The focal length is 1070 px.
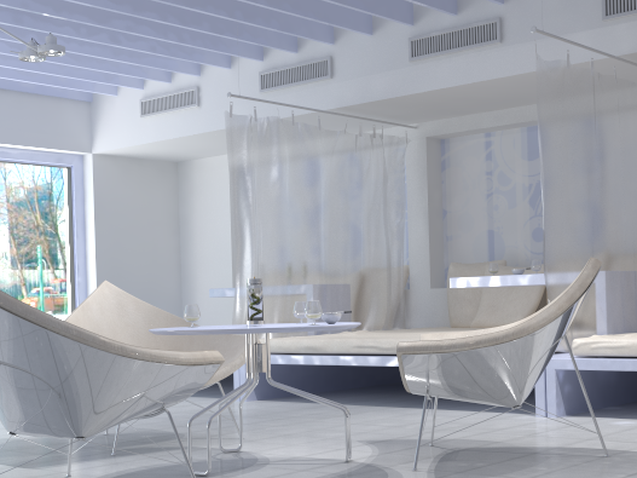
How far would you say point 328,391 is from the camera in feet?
24.3

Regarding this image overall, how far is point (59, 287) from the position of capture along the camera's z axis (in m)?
11.3

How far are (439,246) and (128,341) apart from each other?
386 centimetres

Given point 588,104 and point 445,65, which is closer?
point 588,104

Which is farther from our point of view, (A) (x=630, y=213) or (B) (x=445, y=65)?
(B) (x=445, y=65)

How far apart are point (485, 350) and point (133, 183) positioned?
6.66 m

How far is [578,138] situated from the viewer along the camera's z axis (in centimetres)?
586

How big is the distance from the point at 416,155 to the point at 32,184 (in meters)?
4.60

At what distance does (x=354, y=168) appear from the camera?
25.8 feet

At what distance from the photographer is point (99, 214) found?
9.59 m

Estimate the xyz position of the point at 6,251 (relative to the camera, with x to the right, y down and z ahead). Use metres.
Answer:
(-3.15, 0.13, 10.88)

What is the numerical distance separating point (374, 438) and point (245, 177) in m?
2.67

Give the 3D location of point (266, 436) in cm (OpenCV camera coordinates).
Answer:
(-24, 92, 498)

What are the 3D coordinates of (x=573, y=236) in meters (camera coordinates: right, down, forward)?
(1.36, -0.01, 5.70)

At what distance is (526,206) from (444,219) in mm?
744

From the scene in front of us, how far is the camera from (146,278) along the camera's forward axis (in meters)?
9.94

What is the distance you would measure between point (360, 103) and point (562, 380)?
287 cm

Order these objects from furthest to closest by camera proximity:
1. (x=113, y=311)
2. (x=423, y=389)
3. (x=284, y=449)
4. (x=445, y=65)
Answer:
1. (x=445, y=65)
2. (x=113, y=311)
3. (x=284, y=449)
4. (x=423, y=389)

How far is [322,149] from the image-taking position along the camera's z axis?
25.0ft

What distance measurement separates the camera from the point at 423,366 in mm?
3791

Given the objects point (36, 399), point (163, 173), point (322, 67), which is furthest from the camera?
point (163, 173)

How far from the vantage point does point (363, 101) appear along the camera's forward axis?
24.8 feet

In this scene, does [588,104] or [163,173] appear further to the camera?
[163,173]
